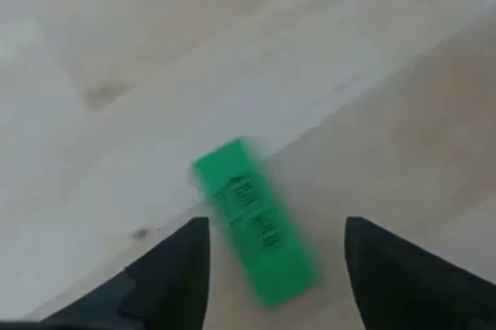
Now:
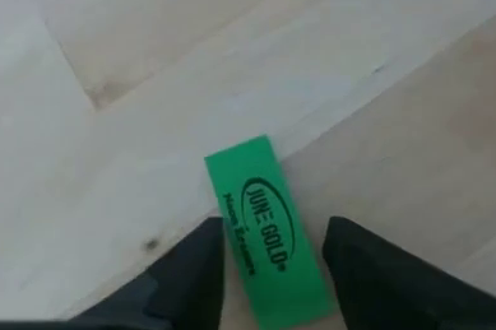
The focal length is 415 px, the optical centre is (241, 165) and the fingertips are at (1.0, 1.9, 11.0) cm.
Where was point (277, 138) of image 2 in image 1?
[257, 141]
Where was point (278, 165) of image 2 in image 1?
[260, 164]
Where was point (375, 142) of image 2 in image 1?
[339, 146]
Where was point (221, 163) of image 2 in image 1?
[208, 163]
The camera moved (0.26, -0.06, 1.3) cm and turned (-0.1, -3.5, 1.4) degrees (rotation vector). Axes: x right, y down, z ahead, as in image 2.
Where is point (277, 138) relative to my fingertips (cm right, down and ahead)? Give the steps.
In image 1: (257, 141)
Lens distortion: small
With the camera's turn undone = (257, 141) rotated by (0.1, 3.5, -1.4) degrees = (282, 139)
Shift in x = 282 - 277 = 5 px, too small to triangulate
Estimated depth ≈ 11.1 cm
Right of the camera = (x - centre x) × depth / focal length = (277 - 241) × 11.1 / 415 = 1.0 cm
Down from the camera = (y - centre y) × depth / focal length = (138 - 165) × 11.1 / 415 = -0.7 cm
From the fingertips = (right, down, depth) - fingertips = (1.0, -0.7, 11.1) - (1.0, 1.9, 11.0) = (0.0, -2.6, 0.1) cm
Between the fingers? no
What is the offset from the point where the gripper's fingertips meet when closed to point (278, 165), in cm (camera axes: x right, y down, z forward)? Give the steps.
In image 1: (260, 164)
Lens distortion: small
With the camera's turn undone = (260, 164) rotated by (0.1, 3.5, -1.4) degrees = (285, 162)
Shift in x = 285 - 278 = 7 px, too small to triangulate
Estimated depth ≈ 10.4 cm
Right of the camera = (x - centre x) × depth / focal length = (278 - 241) × 10.4 / 415 = 0.9 cm
Down from the camera = (y - centre y) × depth / focal length = (165 - 165) × 10.4 / 415 = 0.0 cm
From the fingertips = (right, down, depth) - fingertips = (0.9, 0.0, 10.4) - (1.0, 1.9, 11.0) = (-0.1, -1.9, -0.6) cm
Between the fingers? no
